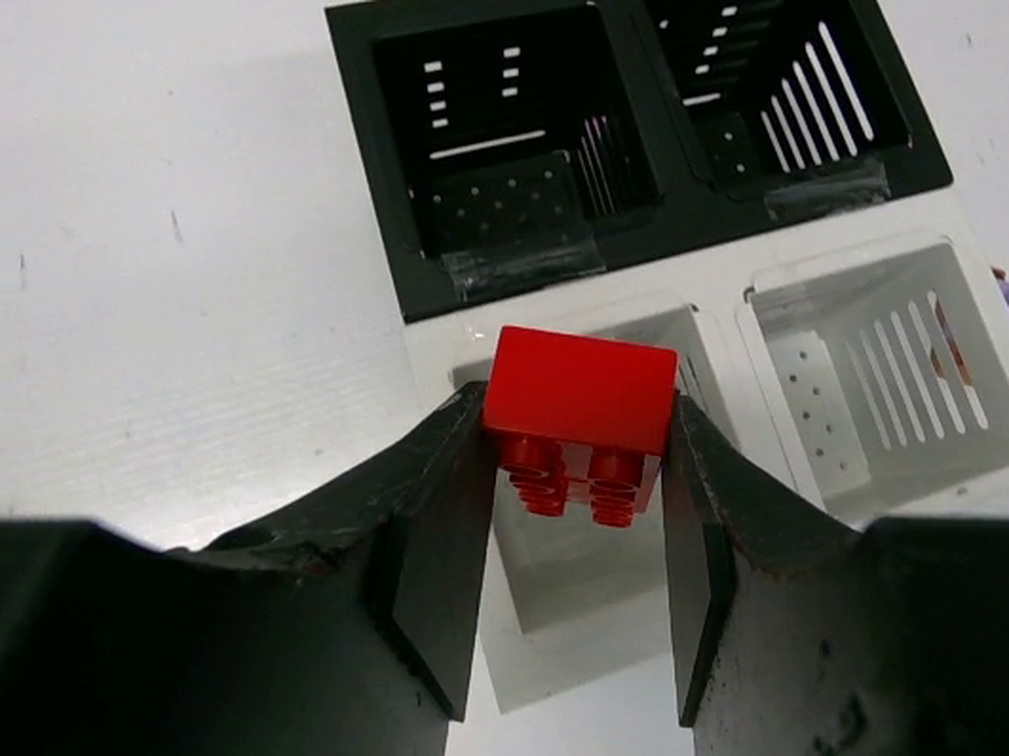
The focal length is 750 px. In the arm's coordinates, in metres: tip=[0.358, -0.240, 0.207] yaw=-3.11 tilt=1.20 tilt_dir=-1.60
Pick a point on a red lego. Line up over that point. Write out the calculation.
Red lego: at (576, 415)
Spot straight below the gripper: (577, 409)
Offset right in the image ≈ -0.003 m
Offset up in the image ≈ -0.005 m
Image right, in the arm's axes = (cos(yaw), sin(yaw)) = (cos(-3.11), sin(-3.11)) = (-1.000, -0.032)
Image up, in the arm's axes = (-sin(yaw), cos(yaw)) = (0.032, -1.000)
Move = offset right × image right + offset up × image up = -0.003 × (-1.000, -0.032) + (-0.005) × (0.032, -1.000) = (0.003, 0.005) m
New position = tip + move = (0.358, -0.240) + (0.003, 0.005) = (0.361, -0.235) m
Distance to move = √(0.003² + 0.005²) = 0.006 m
Lined up before moving (within 0.02 m)? 0.006 < 0.02, so yes
